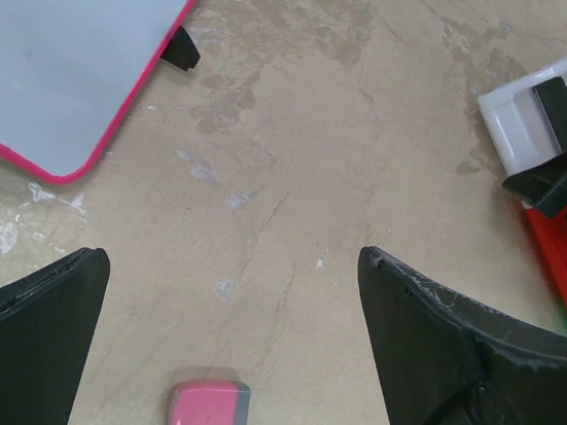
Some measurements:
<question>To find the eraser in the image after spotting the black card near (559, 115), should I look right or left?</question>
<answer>Left.</answer>
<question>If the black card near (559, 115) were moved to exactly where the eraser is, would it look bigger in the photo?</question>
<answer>Yes.</answer>
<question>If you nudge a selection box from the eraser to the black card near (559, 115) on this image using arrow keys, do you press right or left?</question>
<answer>Right.</answer>
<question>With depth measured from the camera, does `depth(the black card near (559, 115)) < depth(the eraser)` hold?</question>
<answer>No.</answer>
